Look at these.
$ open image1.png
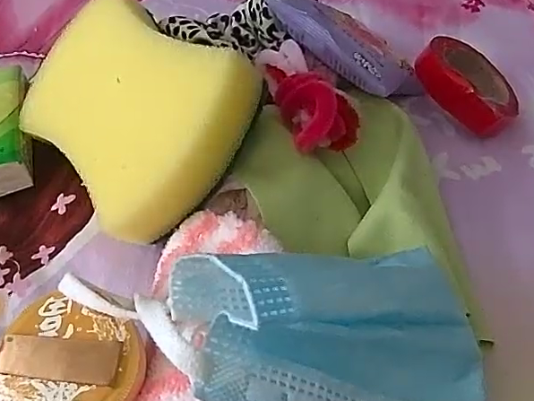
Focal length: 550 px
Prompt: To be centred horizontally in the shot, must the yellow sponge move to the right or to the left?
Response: Right

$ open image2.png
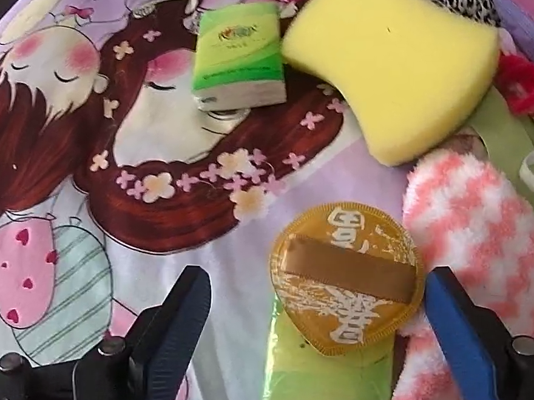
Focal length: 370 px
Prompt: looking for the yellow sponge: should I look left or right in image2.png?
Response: Right

